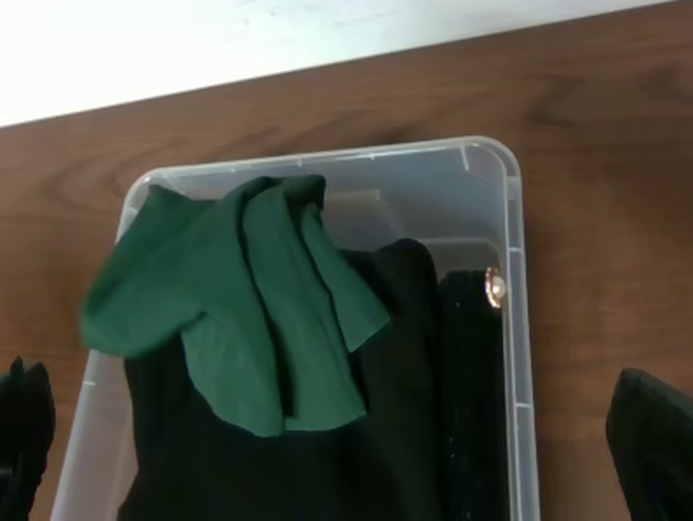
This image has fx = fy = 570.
State the gripper-frame displacement from the fingertips to the black garment located at (356,471). Measure in mm. Roughly is fine. Say it as you would aloud.
thirteen millimetres right, then one hundred seventy-nine millimetres down, then one hundred forty millimetres forward
If the hand keeps moving straight where it points, how far until the fingertips are level with the container located at (429,190)? Measure in mm. Roughly is fine. Say it as you would aloud.
three hundred two millimetres
Find: distance between gripper tips and the green garment located at (227,270). Measure in mm. Roughly is fine. Say it as you would aloud.
two hundred thirty-six millimetres
The container located at (429,190) right of the gripper? True or false?
true
